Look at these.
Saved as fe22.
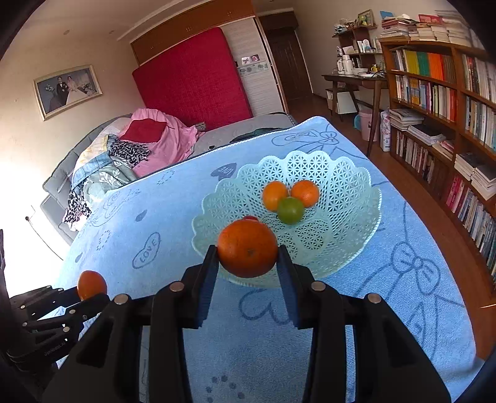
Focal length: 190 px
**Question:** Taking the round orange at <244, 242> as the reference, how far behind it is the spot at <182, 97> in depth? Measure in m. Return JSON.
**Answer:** {"answer_m": 2.606}

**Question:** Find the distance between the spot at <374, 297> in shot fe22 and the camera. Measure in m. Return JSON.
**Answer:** {"answer_m": 0.062}

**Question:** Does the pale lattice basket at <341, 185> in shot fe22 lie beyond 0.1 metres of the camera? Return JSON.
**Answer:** {"answer": true}

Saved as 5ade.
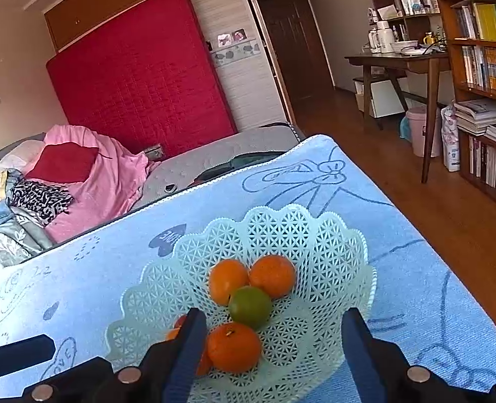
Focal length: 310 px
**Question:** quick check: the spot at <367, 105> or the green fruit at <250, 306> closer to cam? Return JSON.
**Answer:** {"answer": "green fruit at <250, 306>"}

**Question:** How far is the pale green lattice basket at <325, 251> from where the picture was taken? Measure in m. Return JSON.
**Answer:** {"answer_m": 0.251}

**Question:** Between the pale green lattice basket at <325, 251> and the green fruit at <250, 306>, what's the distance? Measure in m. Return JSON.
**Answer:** {"answer_m": 0.079}

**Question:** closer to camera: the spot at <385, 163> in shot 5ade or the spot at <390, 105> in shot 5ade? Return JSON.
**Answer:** {"answer": "spot at <385, 163> in shot 5ade"}

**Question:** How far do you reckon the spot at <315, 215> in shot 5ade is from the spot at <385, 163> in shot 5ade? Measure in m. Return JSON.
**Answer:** {"answer_m": 1.898}

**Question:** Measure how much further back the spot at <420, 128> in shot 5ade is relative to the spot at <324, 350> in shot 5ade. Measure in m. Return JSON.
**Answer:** {"answer_m": 1.673}

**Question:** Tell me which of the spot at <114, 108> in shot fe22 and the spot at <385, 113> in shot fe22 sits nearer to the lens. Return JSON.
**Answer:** {"answer": "spot at <385, 113> in shot fe22"}

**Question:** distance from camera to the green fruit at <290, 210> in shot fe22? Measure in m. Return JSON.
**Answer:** {"answer_m": 0.221}

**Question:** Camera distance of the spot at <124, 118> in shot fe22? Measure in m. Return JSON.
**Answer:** {"answer_m": 1.922}

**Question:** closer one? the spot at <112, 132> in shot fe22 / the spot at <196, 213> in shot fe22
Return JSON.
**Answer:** {"answer": "spot at <196, 213> in shot fe22"}

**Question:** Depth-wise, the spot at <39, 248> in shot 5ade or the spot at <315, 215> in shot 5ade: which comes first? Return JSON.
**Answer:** {"answer": "spot at <315, 215> in shot 5ade"}

